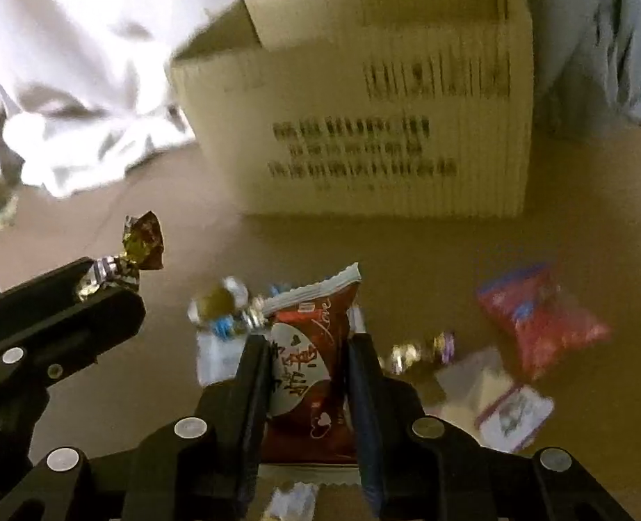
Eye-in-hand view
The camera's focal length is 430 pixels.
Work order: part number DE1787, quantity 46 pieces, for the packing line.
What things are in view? A cardboard box, several wrapped candies and small packets, white cloth, and black gripper fingers on a brown surface.
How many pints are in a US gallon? There are 8 pints in a US gallon.
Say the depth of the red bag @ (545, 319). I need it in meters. The depth is 0.206 meters.
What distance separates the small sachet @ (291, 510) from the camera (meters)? Maybe 0.192 meters.
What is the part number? DE1787
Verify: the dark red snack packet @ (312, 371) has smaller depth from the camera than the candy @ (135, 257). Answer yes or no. Yes
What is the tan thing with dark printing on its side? A cardboard box
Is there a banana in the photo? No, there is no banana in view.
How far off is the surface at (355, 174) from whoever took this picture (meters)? It's 0.289 meters away.
